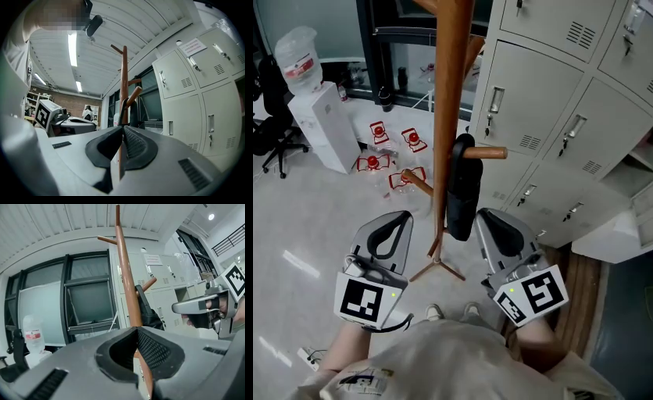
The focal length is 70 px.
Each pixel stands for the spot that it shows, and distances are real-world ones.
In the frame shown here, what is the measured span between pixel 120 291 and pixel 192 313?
1.751ft

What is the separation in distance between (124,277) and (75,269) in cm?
177.4

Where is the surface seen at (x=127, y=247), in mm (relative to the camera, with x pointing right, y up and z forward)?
(69, 1043, 1199)

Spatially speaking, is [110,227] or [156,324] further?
[110,227]

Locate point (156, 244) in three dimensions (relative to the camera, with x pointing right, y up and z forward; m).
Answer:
(0.786, 1.380, 1.322)

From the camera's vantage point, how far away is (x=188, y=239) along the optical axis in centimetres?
228.9

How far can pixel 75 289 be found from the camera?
132.6 centimetres

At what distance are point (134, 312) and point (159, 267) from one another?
73.7 centimetres

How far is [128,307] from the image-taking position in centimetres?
19.9

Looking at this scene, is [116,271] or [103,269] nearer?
[116,271]

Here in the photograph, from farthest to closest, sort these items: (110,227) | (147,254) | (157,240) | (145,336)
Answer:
(157,240), (110,227), (147,254), (145,336)

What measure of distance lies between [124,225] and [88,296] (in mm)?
1661

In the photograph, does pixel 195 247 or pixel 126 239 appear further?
pixel 195 247

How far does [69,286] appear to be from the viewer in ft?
4.178

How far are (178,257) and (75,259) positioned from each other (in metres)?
2.154

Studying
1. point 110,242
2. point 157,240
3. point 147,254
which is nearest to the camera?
point 110,242

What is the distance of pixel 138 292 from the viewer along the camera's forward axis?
0.644ft

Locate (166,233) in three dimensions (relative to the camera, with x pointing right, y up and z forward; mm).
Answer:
(952, 1525, 1036)

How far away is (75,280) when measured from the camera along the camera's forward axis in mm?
1263

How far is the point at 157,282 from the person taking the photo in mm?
663

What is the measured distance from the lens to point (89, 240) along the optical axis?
1119 millimetres

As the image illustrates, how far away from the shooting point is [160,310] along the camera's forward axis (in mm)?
628

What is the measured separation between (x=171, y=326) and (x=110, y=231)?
1880 mm
